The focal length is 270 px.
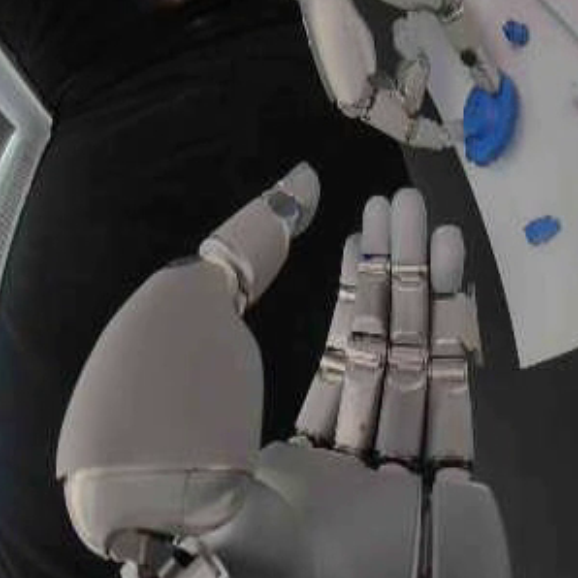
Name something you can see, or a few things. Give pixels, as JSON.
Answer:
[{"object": "gear", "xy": [493, 119]}]

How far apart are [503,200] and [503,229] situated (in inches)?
0.83

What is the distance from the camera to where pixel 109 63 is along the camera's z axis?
1047mm

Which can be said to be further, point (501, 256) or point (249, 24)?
point (249, 24)

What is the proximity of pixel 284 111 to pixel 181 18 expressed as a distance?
2.604 ft

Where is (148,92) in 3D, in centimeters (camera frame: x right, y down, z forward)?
(-69.6, -79.1, 107.2)

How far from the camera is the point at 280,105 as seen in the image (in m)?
0.899

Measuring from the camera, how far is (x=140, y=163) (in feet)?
2.988

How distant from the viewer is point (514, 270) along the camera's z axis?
0.182 metres

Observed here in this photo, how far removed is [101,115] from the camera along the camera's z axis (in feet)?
3.549

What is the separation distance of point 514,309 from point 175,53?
160.8 centimetres

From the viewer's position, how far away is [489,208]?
0.689ft

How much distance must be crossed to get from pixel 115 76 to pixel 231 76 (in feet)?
2.482

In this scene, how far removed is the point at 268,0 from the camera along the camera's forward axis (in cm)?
100.5

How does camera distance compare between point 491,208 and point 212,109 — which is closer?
point 491,208

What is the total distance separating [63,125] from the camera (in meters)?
1.115

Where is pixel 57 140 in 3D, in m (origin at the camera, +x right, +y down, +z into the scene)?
(-1.319, -0.688, 1.069)

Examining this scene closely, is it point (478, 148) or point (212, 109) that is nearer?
point (478, 148)
